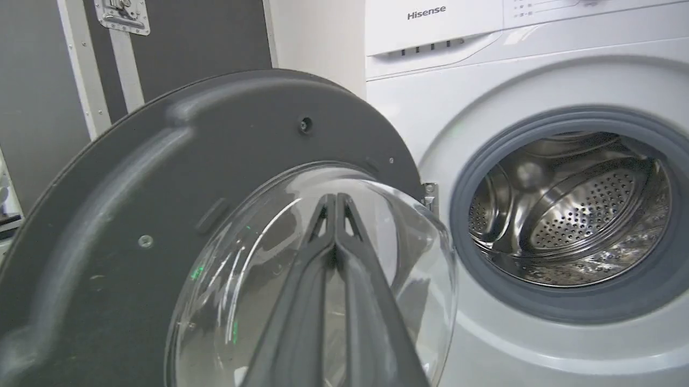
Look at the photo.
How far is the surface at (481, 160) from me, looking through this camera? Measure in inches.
16.2 inches
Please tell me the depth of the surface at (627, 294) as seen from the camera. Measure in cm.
37.8 centimetres
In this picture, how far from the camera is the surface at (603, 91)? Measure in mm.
316 millimetres
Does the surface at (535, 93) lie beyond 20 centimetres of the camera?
yes
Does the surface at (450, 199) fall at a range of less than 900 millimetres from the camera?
yes
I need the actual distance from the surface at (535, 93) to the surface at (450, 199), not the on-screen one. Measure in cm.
19.7 centimetres
